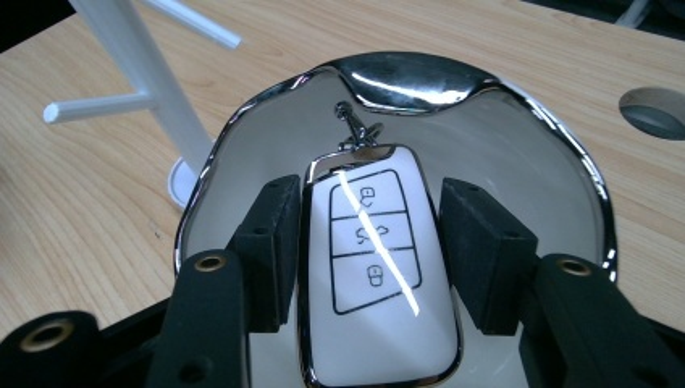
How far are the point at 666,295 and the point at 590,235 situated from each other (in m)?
0.121

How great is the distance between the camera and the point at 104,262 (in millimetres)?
216

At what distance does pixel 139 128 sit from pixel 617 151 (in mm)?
341

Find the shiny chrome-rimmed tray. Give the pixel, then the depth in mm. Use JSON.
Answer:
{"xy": [558, 146], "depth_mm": 100}

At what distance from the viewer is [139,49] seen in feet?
0.486

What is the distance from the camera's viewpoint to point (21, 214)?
0.246 m

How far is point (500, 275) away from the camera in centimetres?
7.4

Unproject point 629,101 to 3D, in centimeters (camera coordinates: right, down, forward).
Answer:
(20.3, -6.5, 24.6)

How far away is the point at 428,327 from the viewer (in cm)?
8.4

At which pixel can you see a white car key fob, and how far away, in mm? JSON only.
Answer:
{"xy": [375, 274], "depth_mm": 91}

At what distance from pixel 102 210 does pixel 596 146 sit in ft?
1.076

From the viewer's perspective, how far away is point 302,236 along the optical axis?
0.097m

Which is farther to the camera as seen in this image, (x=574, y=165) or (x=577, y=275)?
(x=574, y=165)

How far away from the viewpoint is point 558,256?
2.83 inches

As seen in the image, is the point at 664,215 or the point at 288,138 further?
the point at 664,215

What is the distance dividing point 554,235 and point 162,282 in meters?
0.200

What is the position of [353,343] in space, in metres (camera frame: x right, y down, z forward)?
(0.003, 0.036, 0.083)

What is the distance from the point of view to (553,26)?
289mm

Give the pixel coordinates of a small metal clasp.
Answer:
(353, 123)

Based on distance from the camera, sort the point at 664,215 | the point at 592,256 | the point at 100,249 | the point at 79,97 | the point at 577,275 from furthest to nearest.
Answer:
the point at 79,97, the point at 100,249, the point at 664,215, the point at 592,256, the point at 577,275
